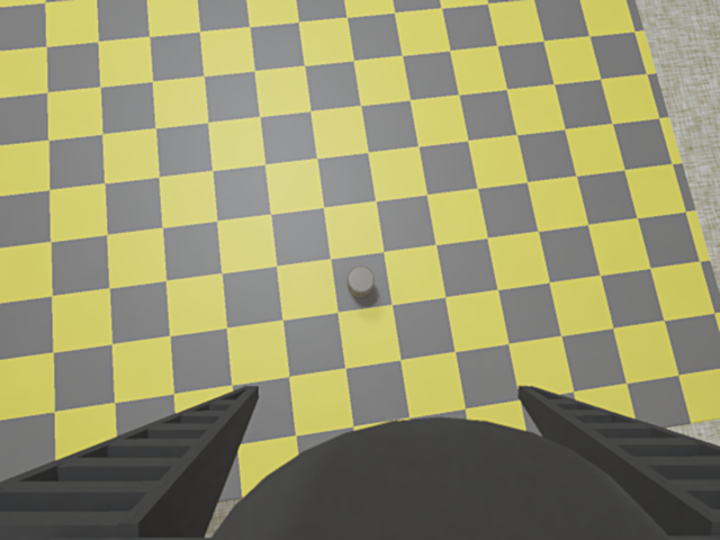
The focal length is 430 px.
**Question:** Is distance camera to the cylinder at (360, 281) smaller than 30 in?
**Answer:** Yes.

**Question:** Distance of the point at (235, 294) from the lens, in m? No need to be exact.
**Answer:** 0.43 m.

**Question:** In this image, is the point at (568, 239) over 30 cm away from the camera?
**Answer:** Yes.

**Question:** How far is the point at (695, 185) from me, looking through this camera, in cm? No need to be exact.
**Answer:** 133 cm.

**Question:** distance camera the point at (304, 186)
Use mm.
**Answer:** 456 mm.

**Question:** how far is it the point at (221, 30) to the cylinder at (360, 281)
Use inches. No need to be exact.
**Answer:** 13 in.

